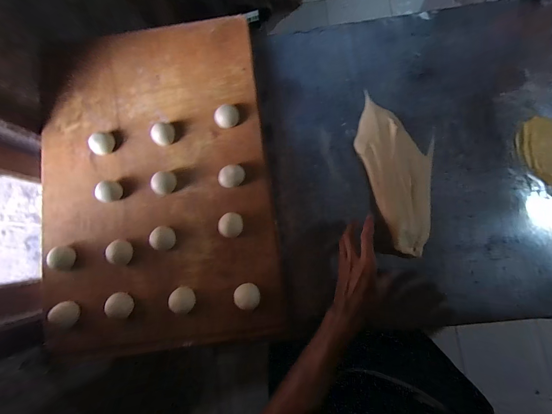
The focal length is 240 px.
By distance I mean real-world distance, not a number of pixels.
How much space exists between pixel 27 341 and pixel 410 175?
0.823m

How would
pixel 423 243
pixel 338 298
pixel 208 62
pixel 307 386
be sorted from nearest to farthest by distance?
pixel 307 386
pixel 338 298
pixel 423 243
pixel 208 62

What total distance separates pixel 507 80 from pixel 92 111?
83.2 centimetres

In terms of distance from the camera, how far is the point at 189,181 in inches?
18.39

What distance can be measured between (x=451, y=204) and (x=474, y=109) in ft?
0.626

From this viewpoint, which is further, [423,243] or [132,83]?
[132,83]

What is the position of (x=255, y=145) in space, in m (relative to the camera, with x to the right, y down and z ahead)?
(-0.039, -0.118, 0.470)

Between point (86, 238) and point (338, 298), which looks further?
point (86, 238)

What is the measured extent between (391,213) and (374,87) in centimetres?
26.5

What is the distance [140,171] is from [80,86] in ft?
0.789

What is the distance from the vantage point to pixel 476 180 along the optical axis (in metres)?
0.466

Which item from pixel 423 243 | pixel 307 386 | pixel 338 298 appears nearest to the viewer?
pixel 307 386

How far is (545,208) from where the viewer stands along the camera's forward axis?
17.78 inches

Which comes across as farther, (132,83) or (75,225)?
(132,83)

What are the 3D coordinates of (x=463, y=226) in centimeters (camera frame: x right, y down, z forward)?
(35.6, 3.7, 46.4)

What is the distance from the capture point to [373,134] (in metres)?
0.478

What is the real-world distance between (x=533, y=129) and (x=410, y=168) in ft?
0.780

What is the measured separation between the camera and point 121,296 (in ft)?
1.451

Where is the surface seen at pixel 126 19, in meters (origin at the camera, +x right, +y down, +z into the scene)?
(-0.511, -0.640, 0.832)

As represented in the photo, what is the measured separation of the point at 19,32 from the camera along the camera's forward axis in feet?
1.702

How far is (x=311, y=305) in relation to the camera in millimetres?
444

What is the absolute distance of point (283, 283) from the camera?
0.452 metres

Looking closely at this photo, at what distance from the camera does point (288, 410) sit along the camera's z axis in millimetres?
335
